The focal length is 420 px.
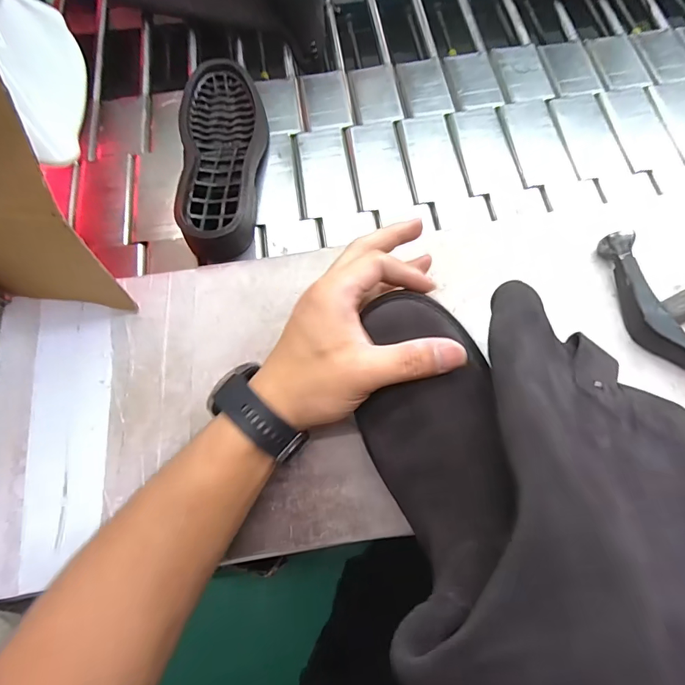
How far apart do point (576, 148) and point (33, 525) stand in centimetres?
65.1

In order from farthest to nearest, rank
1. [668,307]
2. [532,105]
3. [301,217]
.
1. [532,105]
2. [301,217]
3. [668,307]

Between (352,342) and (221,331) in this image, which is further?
(221,331)

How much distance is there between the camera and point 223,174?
458 mm

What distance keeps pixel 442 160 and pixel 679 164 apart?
0.27 metres

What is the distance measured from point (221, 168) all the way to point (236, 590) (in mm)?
991

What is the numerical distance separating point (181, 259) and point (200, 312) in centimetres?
11.1

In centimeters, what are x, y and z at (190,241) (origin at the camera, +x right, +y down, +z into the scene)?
(-15.8, -10.5, 43.4)

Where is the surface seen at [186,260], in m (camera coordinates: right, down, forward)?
(-0.166, -0.088, 0.443)

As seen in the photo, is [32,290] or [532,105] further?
[532,105]

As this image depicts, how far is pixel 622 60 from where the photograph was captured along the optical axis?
0.54 metres

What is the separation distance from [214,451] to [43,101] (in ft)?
0.98

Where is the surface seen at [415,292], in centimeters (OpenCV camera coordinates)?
(5.1, -3.5, 29.0)

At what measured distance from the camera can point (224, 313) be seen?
1.194ft

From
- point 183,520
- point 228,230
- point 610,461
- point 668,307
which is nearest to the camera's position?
point 610,461

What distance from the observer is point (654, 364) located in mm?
346

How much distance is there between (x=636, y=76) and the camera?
1.744 feet

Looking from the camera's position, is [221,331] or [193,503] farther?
[221,331]

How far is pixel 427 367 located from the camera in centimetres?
24.7

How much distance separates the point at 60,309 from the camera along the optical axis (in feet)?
1.20

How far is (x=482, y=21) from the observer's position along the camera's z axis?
2.910ft

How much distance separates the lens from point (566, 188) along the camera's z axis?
475 mm

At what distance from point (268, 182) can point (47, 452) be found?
1.133ft
